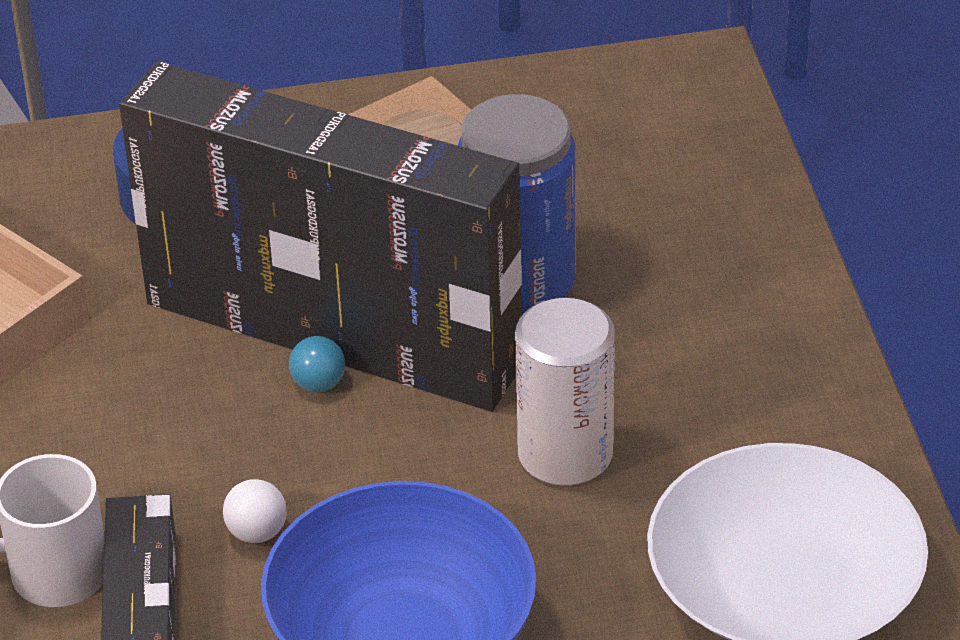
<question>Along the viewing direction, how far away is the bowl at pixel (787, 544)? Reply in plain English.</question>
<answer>Somewhere near 190 centimetres.</answer>
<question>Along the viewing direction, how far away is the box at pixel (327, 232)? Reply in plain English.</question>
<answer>196 centimetres, roughly.</answer>
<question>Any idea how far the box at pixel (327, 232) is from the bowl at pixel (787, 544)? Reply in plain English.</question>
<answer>About 38 centimetres apart.</answer>
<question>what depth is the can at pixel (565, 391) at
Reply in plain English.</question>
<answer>About 188 centimetres.</answer>
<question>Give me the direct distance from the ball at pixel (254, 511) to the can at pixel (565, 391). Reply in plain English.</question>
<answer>roughly 22 centimetres</answer>
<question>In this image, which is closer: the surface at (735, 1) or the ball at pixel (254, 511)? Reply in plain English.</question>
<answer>The ball at pixel (254, 511) is closest.</answer>
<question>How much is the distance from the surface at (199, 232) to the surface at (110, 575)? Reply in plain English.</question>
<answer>Somewhere around 29 centimetres.</answer>
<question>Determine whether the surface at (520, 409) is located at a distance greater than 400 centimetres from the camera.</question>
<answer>no</answer>
